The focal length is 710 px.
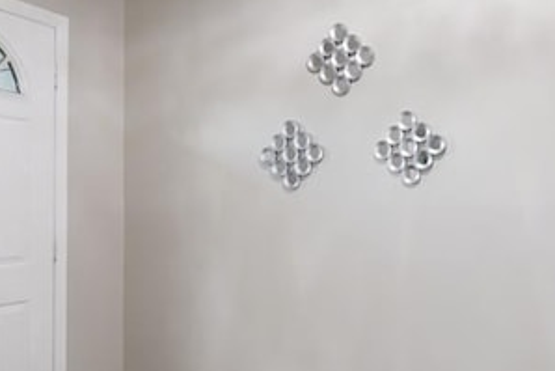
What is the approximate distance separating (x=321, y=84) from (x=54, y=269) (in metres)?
1.57

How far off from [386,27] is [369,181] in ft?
2.37

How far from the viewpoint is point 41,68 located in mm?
3443

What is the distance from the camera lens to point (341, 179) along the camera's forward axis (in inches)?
134

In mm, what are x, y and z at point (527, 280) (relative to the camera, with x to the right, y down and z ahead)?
(1084, 411, 3020)

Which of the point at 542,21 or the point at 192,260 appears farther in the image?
the point at 192,260

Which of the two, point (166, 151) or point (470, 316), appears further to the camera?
point (166, 151)

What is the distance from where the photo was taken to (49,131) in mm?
3485

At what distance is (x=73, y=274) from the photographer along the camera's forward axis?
3.61 metres

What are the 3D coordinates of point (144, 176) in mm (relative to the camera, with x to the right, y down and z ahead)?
(-716, -48, 3889)

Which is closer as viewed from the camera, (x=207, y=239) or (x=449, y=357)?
(x=449, y=357)

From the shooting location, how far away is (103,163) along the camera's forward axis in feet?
12.5

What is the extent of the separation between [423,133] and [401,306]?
2.63ft

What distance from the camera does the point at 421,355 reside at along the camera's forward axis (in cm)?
320

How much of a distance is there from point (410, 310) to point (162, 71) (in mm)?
1812

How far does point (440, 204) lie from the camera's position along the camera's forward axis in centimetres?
319

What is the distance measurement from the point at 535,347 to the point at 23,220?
7.77 feet

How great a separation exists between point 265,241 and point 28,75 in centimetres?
136

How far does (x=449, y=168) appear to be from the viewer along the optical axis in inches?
125

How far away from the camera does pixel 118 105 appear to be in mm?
3930

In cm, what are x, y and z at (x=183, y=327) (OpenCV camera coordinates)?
(-49, 75, 376)
